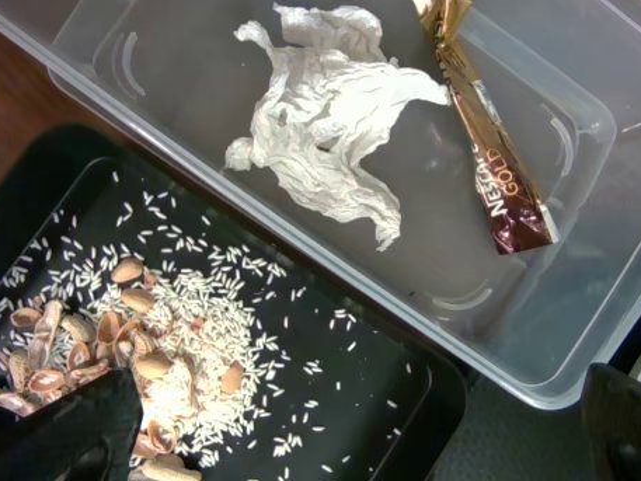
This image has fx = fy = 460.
Prompt: Up or down, in the image from the gripper's camera, to point the fingers at the white tissue at x=337, y=97? Use a full sentence.
Response: In image space, the end effector points at the white tissue at x=337, y=97 after moving up.

Prompt: Should the TCP slide left or right to align with the white tissue at x=337, y=97? Use a full sentence.
Response: Measured against the claw, the white tissue at x=337, y=97 lies left.

Prompt: Distance, please: fingertips to the shallow black tray at x=59, y=184. Roughly is fine. Use a full sentence.
Response: Measured from the fingertips, the shallow black tray at x=59, y=184 is 25 cm away.

Prompt: Current distance from fingertips to the brown snack wrapper at x=523, y=230? Roughly is fine. Use a full sentence.
Response: The separation between the fingertips and the brown snack wrapper at x=523, y=230 measures 20 cm.

